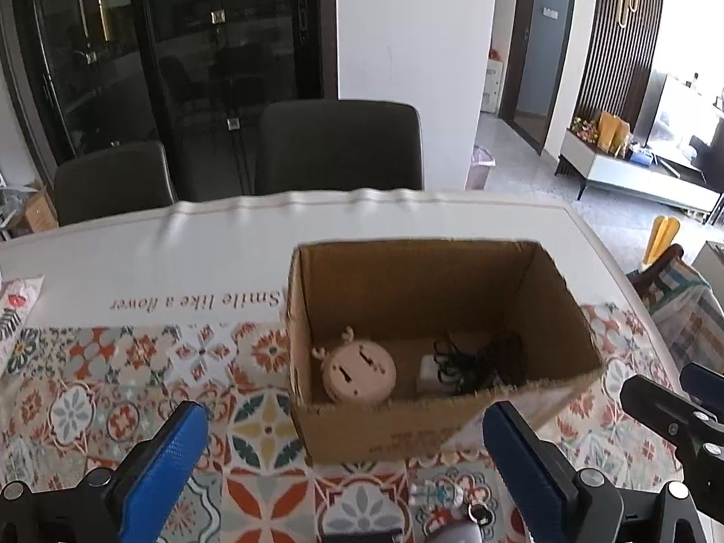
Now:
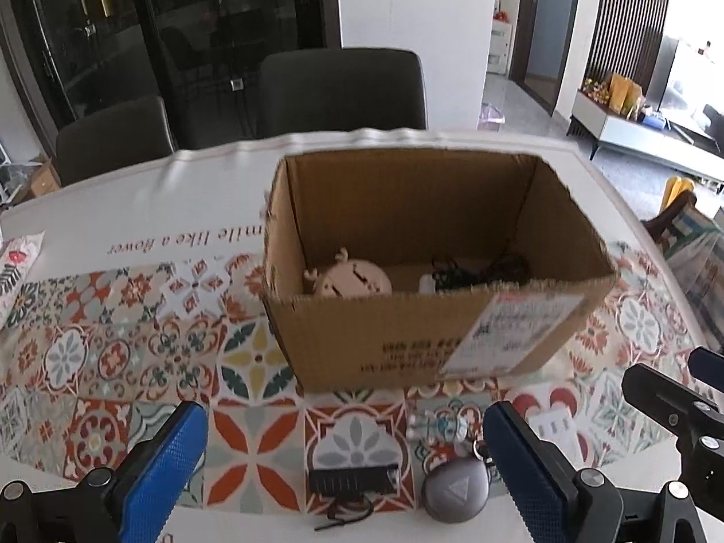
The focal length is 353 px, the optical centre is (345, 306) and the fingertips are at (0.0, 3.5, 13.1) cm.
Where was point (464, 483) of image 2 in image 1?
out of view
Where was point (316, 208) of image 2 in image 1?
[325, 292]
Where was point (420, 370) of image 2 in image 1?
[421, 447]
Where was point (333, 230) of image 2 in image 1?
[339, 311]
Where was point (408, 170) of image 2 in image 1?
[414, 258]
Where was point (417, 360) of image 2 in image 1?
[420, 441]
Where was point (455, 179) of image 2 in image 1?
[457, 265]
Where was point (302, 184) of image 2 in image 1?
[313, 273]
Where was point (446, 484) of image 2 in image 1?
out of view
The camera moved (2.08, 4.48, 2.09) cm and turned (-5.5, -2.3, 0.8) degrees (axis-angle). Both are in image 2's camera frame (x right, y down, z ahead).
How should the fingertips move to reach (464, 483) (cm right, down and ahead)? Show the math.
In image 1: out of view, so can't triangulate
Depth by eye ≈ 23.7 cm
Right of the camera ≈ 9.2 cm
Down from the camera ≈ 13.7 cm
From the fingertips = (right, down, depth) - fingertips = (9.2, 13.7, 23.7) - (0.0, 3.5, 13.1) = (9.2, 10.2, 10.6) cm
Between the fingers? no
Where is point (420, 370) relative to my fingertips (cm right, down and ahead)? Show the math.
In image 1: (421, 447)
Lens distortion: too large to triangulate
Depth by eye ≈ 27.6 cm
Right of the camera ≈ 6.0 cm
Down from the camera ≈ 5.1 cm
From the fingertips = (right, down, depth) - fingertips = (6.0, 5.1, 27.6) - (0.0, 3.5, 13.1) = (6.0, 1.6, 14.5) cm
Between the fingers? no
